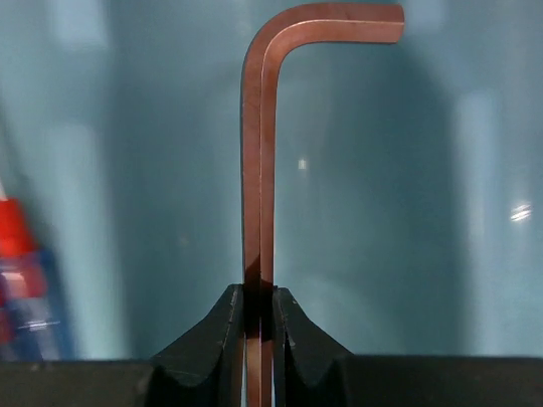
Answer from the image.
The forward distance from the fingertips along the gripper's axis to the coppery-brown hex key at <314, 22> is 45 millimetres.
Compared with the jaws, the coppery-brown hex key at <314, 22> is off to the right.
